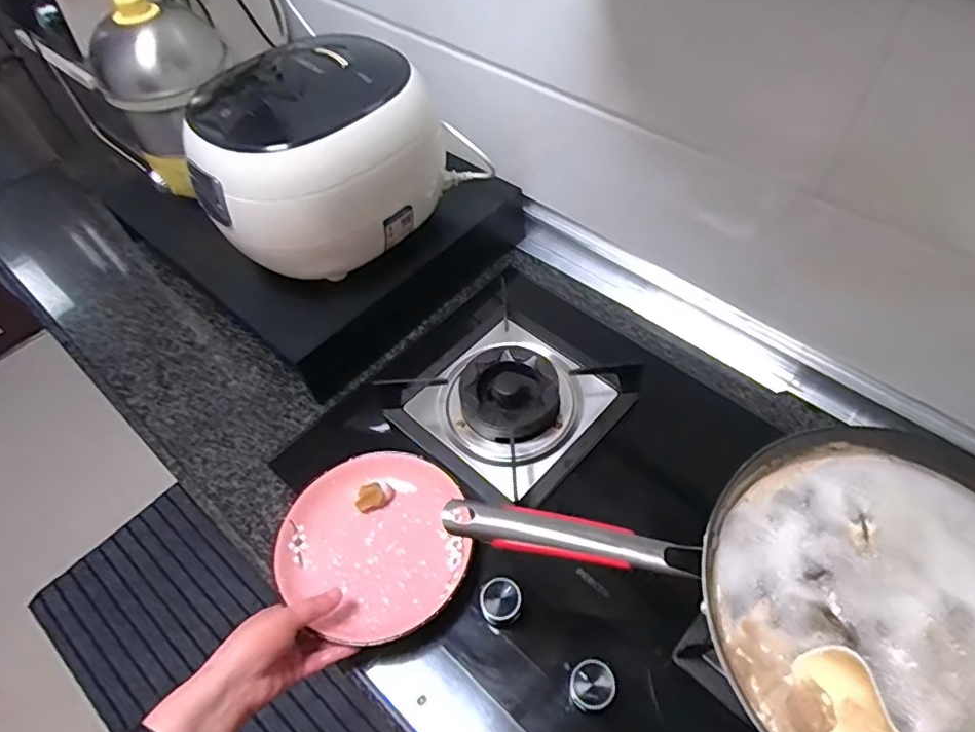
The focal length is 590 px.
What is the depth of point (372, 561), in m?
0.603
